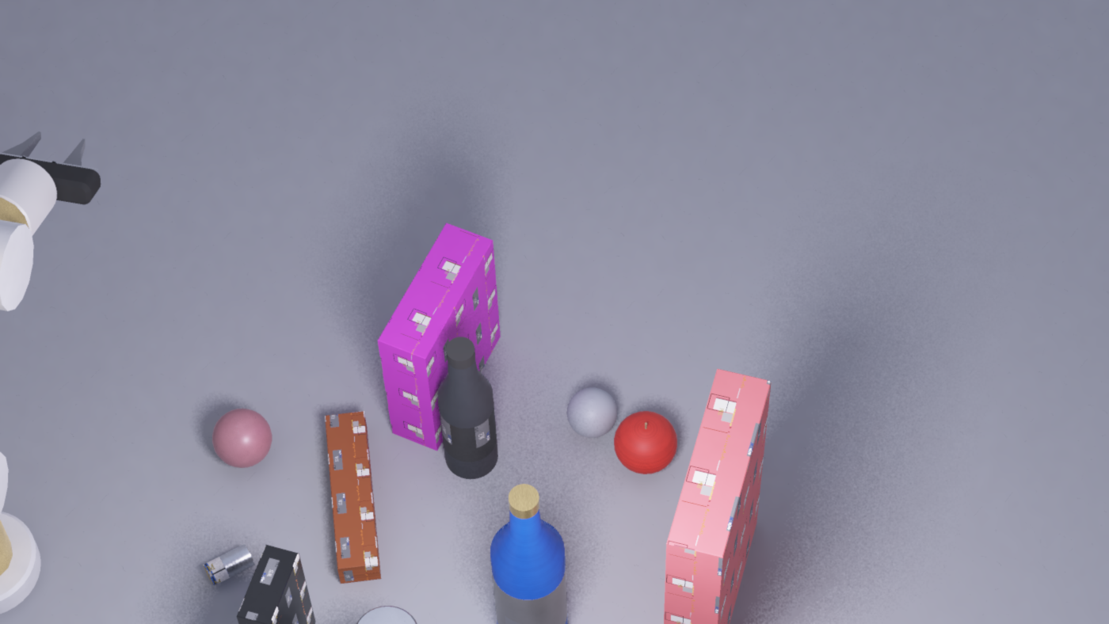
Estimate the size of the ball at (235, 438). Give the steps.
True size ≈ 6.5 cm
Edge pixels: (212, 438), (271, 438)
Size in pixels = 271 - 212 = 59 px
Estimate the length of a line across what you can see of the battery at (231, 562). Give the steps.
True size ≈ 5.2 cm
Edge pixels: (207, 575), (250, 553)
Size in pixels = sqrt((250 - 207)^2 + (575 - 553)^2) = 48 px
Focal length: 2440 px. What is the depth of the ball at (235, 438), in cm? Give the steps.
Depth = focal length * true size / size in pixels = 2440 * 6.5 / 59 = 268.8 cm
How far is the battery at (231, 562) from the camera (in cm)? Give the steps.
Depth = focal length * true size / size in pixels = 2440 * 5.2 / 48 = 264.3 cm
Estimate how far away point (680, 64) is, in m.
3.049
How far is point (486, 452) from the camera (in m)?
2.704
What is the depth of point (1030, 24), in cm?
307.1
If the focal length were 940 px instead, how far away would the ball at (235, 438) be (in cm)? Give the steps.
Depth = focal length * true size / size in pixels = 940 * 6.5 / 59 = 103.6 cm
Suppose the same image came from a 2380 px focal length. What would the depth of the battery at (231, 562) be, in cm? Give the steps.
Depth = focal length * true size / size in pixels = 2380 * 5.2 / 48 = 257.8 cm
